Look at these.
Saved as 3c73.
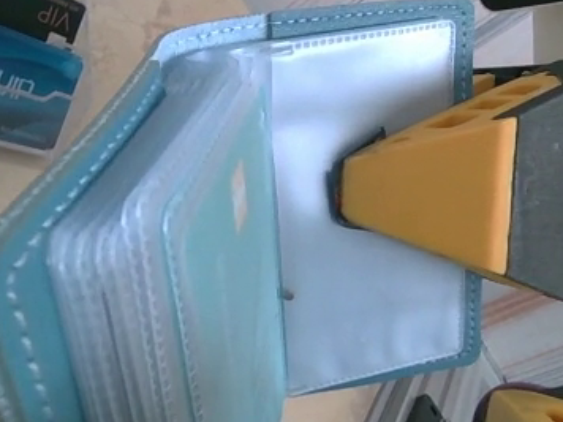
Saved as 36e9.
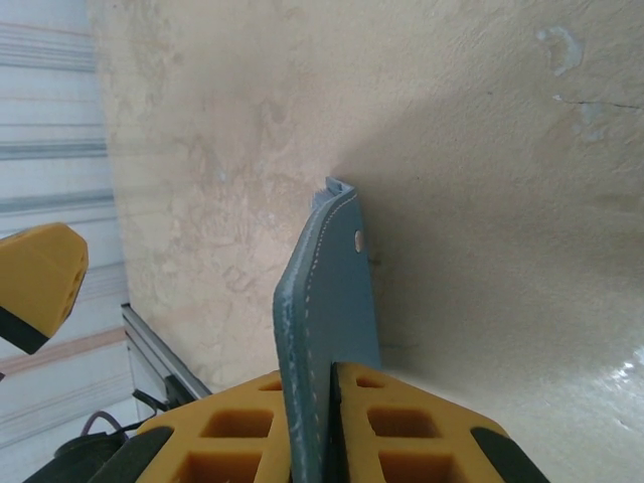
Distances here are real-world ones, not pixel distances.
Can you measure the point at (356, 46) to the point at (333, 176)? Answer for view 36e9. 5.8 centimetres
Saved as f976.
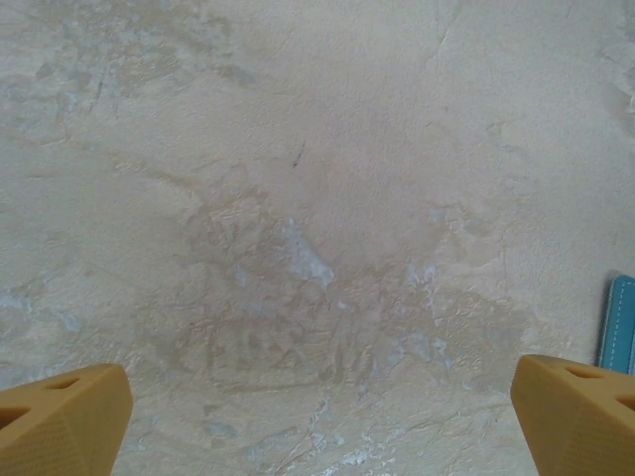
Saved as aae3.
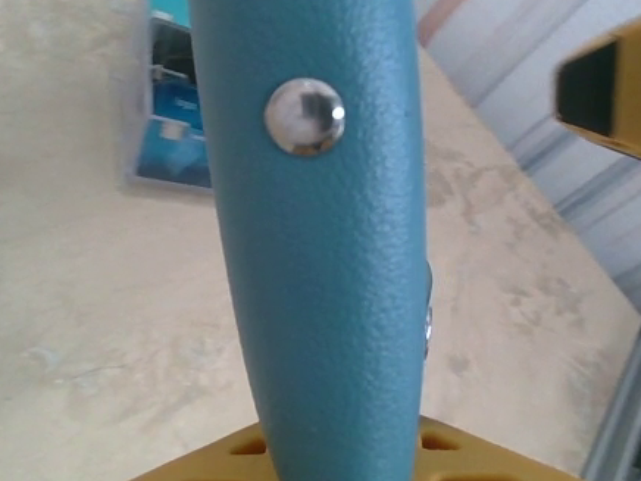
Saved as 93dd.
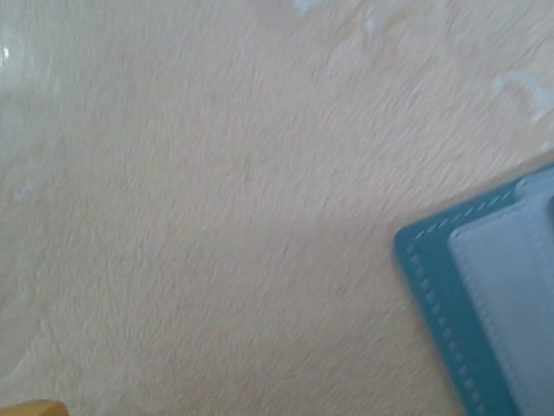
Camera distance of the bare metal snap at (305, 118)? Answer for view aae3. 4.6 centimetres
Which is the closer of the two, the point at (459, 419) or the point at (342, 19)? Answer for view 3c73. the point at (342, 19)
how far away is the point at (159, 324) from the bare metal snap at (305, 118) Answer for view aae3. 26.9 centimetres
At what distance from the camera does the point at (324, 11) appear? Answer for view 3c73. 13.7 centimetres
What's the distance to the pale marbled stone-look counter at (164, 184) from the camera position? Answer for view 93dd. 12.7 centimetres
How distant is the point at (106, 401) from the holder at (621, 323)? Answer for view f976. 21.3 centimetres
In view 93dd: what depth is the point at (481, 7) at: 11.9 centimetres
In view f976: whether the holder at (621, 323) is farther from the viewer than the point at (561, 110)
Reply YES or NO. NO
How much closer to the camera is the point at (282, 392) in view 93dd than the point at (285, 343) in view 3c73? 3.3 centimetres
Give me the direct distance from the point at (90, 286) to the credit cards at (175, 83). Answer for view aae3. 12.3 centimetres
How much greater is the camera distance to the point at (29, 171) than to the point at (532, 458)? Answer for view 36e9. 39.3 centimetres
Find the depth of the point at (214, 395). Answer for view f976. 15.7 centimetres
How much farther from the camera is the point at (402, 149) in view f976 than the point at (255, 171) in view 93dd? 7.1 centimetres
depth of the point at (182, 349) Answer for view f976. 16.0 centimetres
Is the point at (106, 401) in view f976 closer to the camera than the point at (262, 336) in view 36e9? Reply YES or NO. YES
